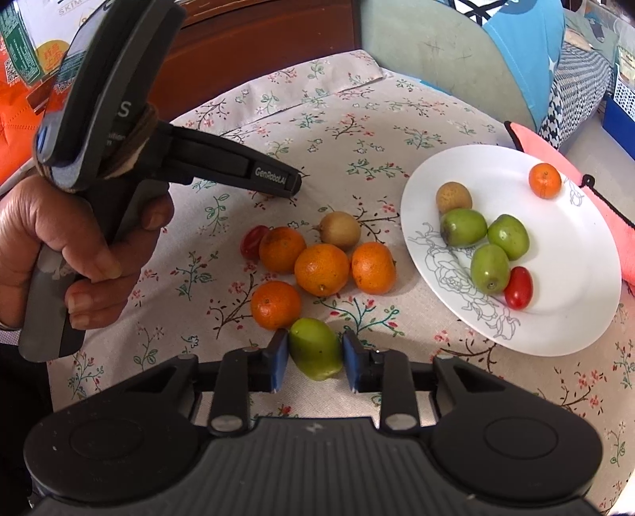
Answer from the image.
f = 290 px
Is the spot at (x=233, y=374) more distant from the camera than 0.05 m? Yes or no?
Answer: yes
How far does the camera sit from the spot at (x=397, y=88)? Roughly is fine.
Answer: 0.35 m
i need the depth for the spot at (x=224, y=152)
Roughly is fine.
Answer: 0.12 m
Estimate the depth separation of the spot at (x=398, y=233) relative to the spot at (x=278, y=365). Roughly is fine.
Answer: 0.11 m
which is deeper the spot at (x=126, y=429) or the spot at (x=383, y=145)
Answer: the spot at (x=383, y=145)
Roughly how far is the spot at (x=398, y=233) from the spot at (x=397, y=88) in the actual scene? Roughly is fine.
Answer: 0.28 m
